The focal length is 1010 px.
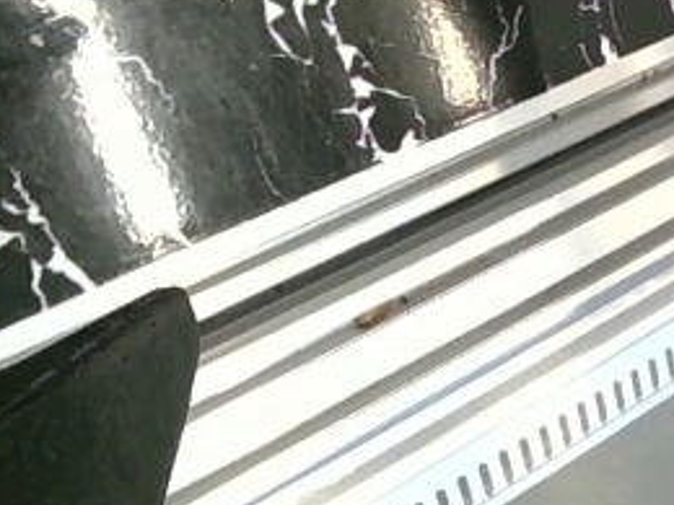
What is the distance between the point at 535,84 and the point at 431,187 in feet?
0.200

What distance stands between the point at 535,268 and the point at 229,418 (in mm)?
139

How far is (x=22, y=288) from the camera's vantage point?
13.43 inches

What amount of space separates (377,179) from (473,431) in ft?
0.403

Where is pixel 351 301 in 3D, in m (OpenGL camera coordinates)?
(0.006, -0.019, -0.392)

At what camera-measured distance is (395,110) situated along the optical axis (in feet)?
1.243

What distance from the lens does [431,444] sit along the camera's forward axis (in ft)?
1.397

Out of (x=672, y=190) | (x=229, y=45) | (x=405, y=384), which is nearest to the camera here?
(x=229, y=45)

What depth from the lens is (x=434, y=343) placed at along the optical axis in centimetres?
41.4

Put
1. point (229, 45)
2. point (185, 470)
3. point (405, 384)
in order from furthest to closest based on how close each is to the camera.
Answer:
point (405, 384)
point (185, 470)
point (229, 45)

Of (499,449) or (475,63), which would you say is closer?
(475,63)

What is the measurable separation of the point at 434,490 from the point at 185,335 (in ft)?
0.993

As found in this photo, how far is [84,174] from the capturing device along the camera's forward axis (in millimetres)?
339

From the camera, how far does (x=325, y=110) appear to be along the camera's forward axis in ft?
1.202

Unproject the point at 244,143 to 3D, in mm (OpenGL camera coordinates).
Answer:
(-31, 38, -358)

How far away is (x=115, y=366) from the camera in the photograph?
0.406ft

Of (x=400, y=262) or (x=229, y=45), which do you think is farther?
(x=400, y=262)

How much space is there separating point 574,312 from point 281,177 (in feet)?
0.502

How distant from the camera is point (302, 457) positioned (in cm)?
40.1

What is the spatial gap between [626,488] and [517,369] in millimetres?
103

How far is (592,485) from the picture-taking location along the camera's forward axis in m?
0.473

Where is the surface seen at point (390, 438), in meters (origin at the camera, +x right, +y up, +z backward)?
(0.022, -0.075, -0.416)

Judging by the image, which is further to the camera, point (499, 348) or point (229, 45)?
point (499, 348)
